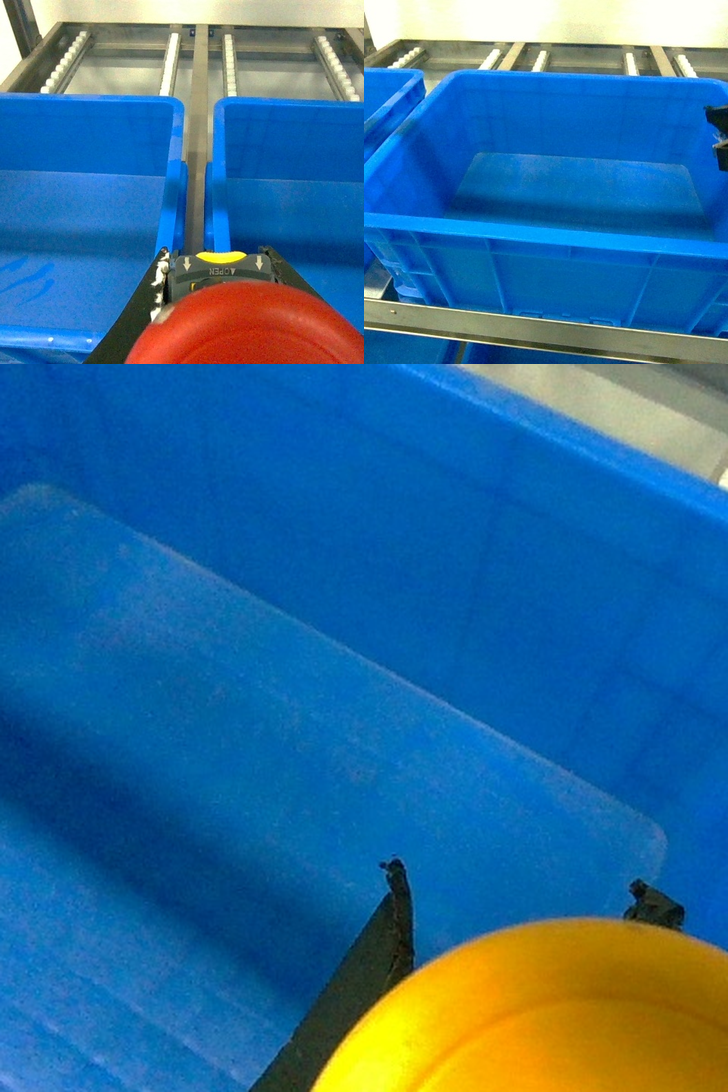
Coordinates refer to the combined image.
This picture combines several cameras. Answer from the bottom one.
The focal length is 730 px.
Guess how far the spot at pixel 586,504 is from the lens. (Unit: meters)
About 0.240 meters

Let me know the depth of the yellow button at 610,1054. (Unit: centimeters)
About 6.4 centimeters

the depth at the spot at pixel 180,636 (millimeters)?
About 379 millimeters

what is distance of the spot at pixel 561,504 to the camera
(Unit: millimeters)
About 245 millimeters

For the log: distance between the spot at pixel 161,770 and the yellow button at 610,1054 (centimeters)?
About 29.7 centimeters

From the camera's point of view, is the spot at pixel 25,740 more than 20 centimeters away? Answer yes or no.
Yes

